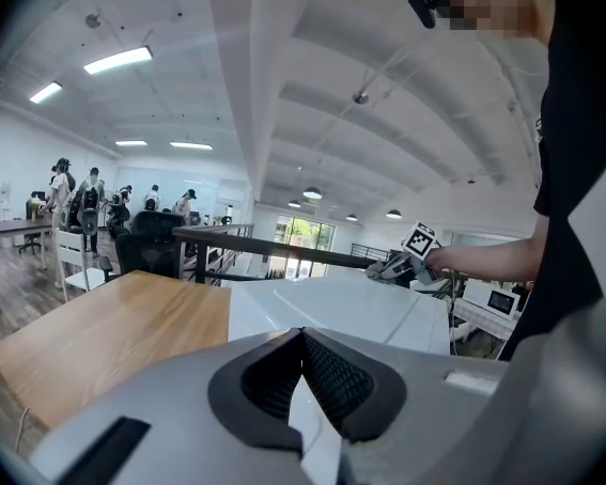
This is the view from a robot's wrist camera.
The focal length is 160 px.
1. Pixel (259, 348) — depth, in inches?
Pixel (259, 348) sits about 2.9 in away.
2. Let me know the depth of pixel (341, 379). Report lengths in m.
Somewhere near 0.066 m.
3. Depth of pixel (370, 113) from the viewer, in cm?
It's 256.4 cm away.
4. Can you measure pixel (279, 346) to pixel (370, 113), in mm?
3833 mm
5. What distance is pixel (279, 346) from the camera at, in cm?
The depth is 7.9 cm.
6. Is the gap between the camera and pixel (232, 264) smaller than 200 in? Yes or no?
yes
